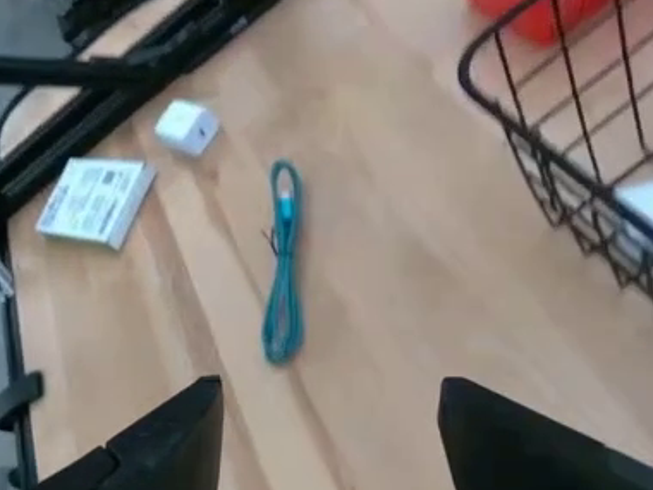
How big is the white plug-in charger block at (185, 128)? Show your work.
Actual size ~ 4.3 cm
Edge pixels: (173, 148), (200, 106)
Size in pixels = sqrt((200 - 173)**2 + (148 - 106)**2) = 50 px
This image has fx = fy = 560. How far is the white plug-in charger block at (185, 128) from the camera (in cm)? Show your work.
Depth = focal length * actual size / size in pixels = 560 * 4.3 / 50 = 48.2 cm
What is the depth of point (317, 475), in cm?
32.9
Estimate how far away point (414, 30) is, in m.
0.431
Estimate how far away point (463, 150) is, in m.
0.368
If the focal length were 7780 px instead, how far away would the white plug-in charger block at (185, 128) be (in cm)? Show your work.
Depth = focal length * actual size / size in pixels = 7780 * 4.3 / 50 = 669.1 cm
